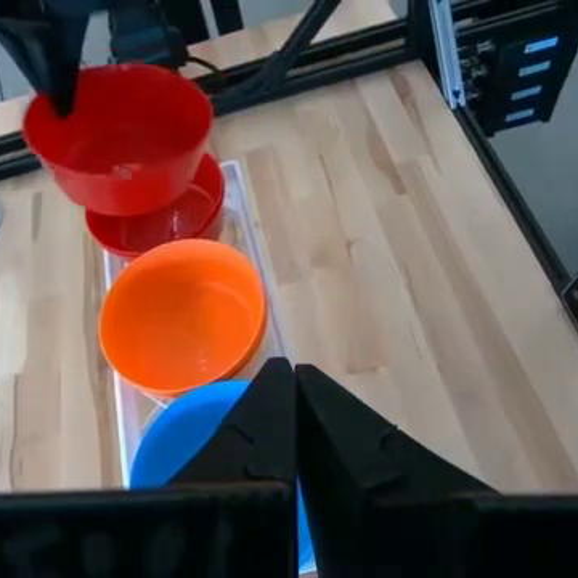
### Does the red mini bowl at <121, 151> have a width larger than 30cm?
No.

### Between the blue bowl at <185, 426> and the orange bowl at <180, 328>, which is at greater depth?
The orange bowl.

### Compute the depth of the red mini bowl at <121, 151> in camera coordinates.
37.6cm.

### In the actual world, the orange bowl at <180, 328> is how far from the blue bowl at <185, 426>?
9.0cm.

